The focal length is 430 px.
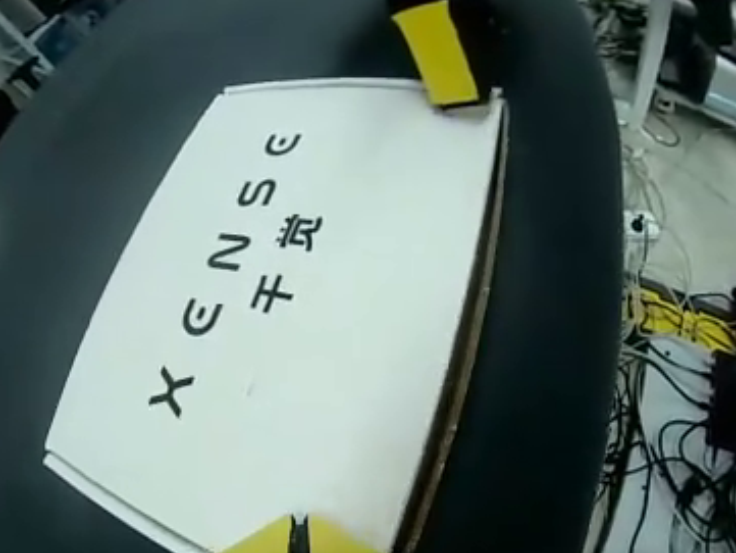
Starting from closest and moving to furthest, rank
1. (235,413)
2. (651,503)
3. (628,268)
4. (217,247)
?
(235,413) → (217,247) → (651,503) → (628,268)

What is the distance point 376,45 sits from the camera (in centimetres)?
27.5

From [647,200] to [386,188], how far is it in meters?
1.197

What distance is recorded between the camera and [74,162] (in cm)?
31.1

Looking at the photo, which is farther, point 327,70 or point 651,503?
point 651,503

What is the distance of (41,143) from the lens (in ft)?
1.192

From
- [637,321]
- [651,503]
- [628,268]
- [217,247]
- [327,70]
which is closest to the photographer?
[217,247]

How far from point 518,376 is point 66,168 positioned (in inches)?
15.18

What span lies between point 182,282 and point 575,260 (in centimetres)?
16.0

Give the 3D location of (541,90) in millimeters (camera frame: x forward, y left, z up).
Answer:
(224, -104, 113)

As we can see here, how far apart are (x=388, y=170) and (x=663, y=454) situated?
2.760ft

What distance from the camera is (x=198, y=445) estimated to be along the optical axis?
119 millimetres

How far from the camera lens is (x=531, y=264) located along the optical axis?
0.173 m

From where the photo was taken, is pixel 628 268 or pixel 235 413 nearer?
pixel 235 413

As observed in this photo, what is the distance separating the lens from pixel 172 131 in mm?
281

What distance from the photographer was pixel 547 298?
16.4cm

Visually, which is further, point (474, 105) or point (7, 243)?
point (7, 243)

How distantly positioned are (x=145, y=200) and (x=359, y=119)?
0.515ft

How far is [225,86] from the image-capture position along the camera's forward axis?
11.54 inches

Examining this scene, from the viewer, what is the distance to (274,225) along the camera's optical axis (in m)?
0.155

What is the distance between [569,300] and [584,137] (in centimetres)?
9.9

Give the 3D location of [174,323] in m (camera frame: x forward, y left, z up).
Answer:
(0.144, 0.070, -0.015)

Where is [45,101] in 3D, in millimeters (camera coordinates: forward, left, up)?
(435, 415, 273)
